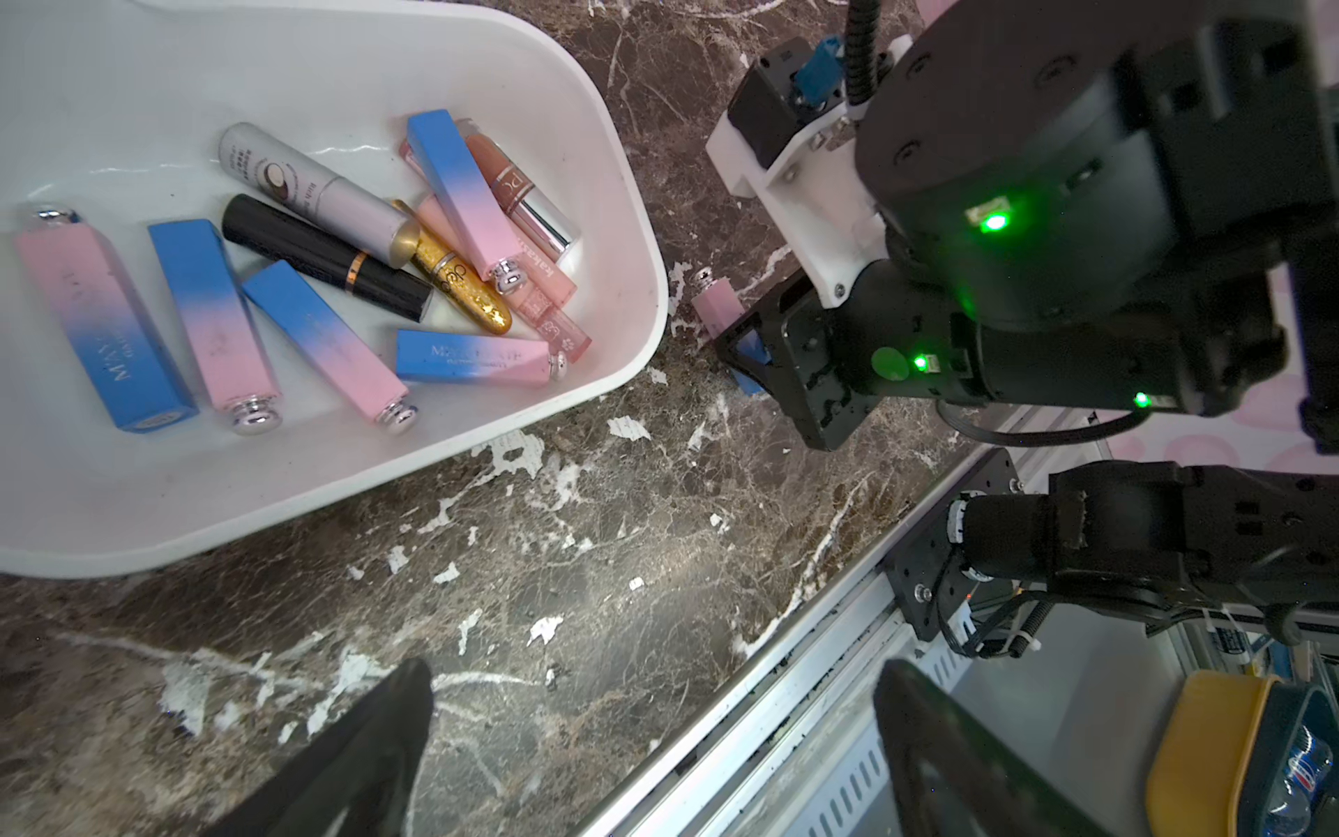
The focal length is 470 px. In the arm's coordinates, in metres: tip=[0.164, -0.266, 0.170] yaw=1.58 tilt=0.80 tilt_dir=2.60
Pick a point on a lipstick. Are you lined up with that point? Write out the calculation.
Lipstick: at (267, 231)
Going straight down, the gripper lands at: (501, 583)
Gap right in the picture ~ -0.106 m
Gap up in the picture ~ 0.140 m
Picture right, in the arm's axes = (cos(yaw), sin(yaw)) = (cos(1.58), sin(1.58)) = (-0.009, 1.000)
Picture up, in the arm's axes = (-sin(yaw), cos(yaw)) = (-1.000, -0.009)
Move = gap right * picture right + gap up * picture up = -0.106 * (-0.009, 1.000) + 0.140 * (-1.000, -0.009) = (-0.139, -0.107) m
New position = tip + move = (0.164, -0.266) + (-0.139, -0.107) = (0.025, -0.373) m
Length of the move = sqrt((-0.139)**2 + (-0.107)**2) = 0.175 m
Lined up (within 0.02 m)? 0.175 >= 0.02, so no
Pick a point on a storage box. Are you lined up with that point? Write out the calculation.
Storage box: at (127, 79)
Going straight down, the gripper lands at: (501, 583)
Gap right in the picture ~ -0.144 m
Gap up in the picture ~ 0.173 m
Picture right, in the arm's axes = (cos(yaw), sin(yaw)) = (cos(1.58), sin(1.58)) = (-0.009, 1.000)
Picture up, in the arm's axes = (-sin(yaw), cos(yaw)) = (-1.000, -0.009)
Move = gap right * picture right + gap up * picture up = -0.144 * (-0.009, 1.000) + 0.173 * (-1.000, -0.009) = (-0.172, -0.146) m
New position = tip + move = (0.164, -0.266) + (-0.172, -0.146) = (-0.008, -0.412) m
Length of the move = sqrt((-0.172)**2 + (-0.146)**2) = 0.226 m
Lined up (within 0.02 m)? 0.226 >= 0.02, so no
